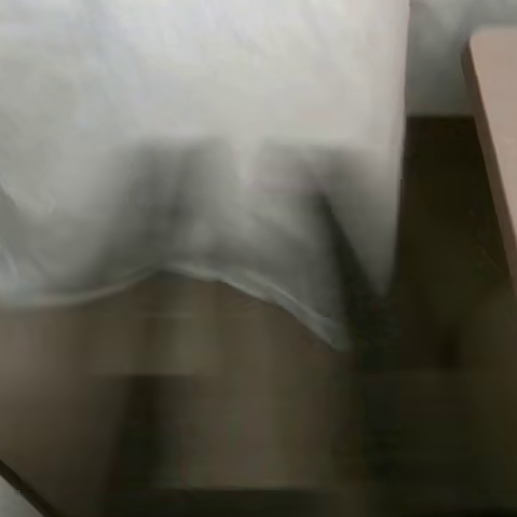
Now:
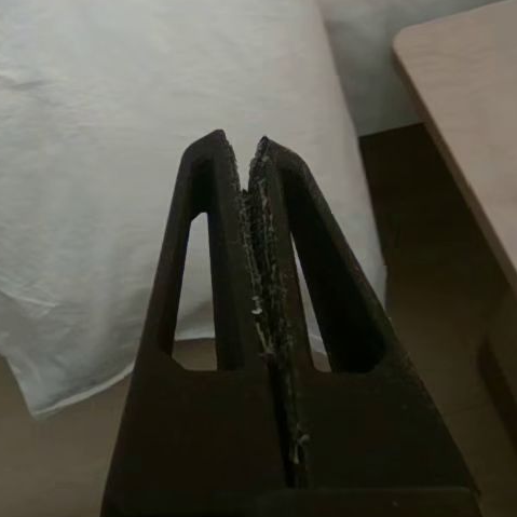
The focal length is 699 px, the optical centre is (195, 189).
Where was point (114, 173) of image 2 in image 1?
[151, 104]
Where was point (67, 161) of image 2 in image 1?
[104, 79]
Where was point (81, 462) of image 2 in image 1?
[32, 354]
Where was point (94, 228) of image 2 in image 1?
[114, 153]
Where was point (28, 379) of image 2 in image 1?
[3, 270]
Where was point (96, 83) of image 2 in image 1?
[157, 7]
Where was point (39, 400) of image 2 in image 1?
[9, 292]
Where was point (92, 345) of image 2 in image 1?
[78, 261]
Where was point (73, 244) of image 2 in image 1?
[87, 162]
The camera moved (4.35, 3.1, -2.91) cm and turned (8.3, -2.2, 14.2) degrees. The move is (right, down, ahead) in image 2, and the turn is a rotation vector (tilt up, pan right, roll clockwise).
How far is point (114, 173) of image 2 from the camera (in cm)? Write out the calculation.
Match in image 1: (151, 104)
Lens distortion: small
With the camera's turn undone = (151, 104) rotated by (-8.3, 2.2, -14.2) degrees = (171, 215)
Shift in x = 171 − 114 = 57 px
Pixels from centre = 171 − 195 = -24 px
Depth = (focal length × move right − pixels from centre × move ahead) ÷ shift = (699 × 4.35 − (-24) × (-2.91)) ÷ 57 = (3040.65 − 69.84) ÷ 57 = 2970.81 ÷ 57 = 52.1 cm
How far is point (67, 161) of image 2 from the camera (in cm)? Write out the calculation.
Match in image 1: (104, 79)
Lens distortion: small
With the camera's turn undone = (104, 79) rotated by (-8.3, 2.2, -14.2) degrees = (120, 202)
Shift in x = 120 − 67 = 53 px
Pixels from centre = 120 − 195 = -75 px
Depth = (focal length × move right − pixels from centre × move ahead) ÷ shift = (699 × 4.35 − (-75) × (-2.91)) ÷ 53 = (3040.65 − 218.25) ÷ 53 = 2822.4 ÷ 53 = 53.3 cm
